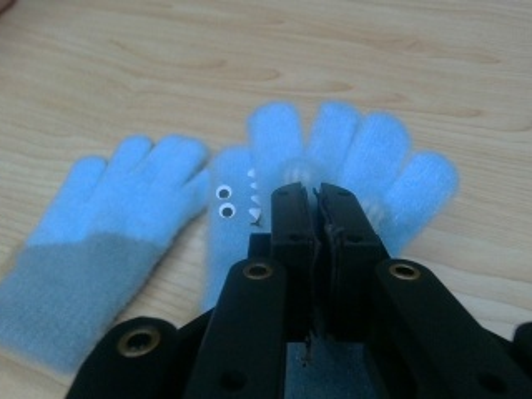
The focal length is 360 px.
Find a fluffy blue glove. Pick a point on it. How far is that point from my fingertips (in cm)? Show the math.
Where the fingertips would meet: pixel (302, 220), depth ≈ 11.2 cm
Fluffy blue glove: pixel (128, 198), depth ≈ 18.5 cm
Forward = object depth - fingertip depth = 18.5 - 11.2 = 7.3 cm
Right of the fingertips ≈ -8.3 cm
Down from the fingertips ≈ -0.7 cm
Distance = √(forward² + right² + down²) = √(7.3² + (-8.3)² + (-0.7)²) = 11.1 cm
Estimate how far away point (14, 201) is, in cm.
20.0
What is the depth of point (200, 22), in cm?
29.2
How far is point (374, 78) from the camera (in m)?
0.249
